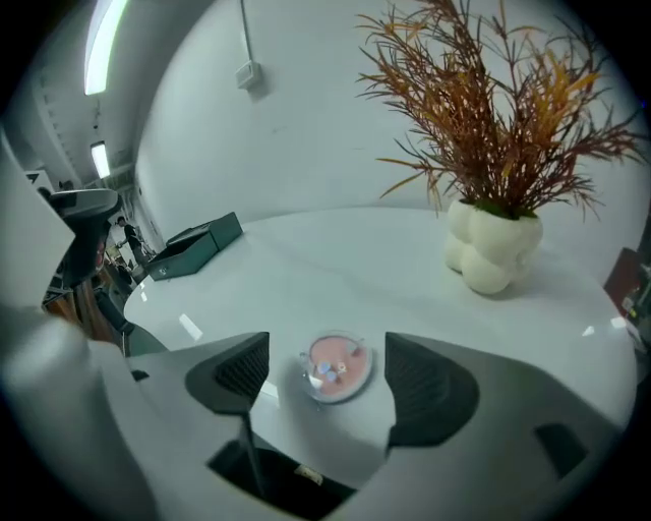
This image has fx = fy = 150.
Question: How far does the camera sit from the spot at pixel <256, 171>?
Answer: 0.552 m

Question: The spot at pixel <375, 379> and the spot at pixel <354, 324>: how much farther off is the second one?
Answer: 0.042 m

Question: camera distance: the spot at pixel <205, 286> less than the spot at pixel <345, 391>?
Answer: no

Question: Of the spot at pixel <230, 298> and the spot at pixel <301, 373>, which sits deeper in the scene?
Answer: the spot at pixel <230, 298>

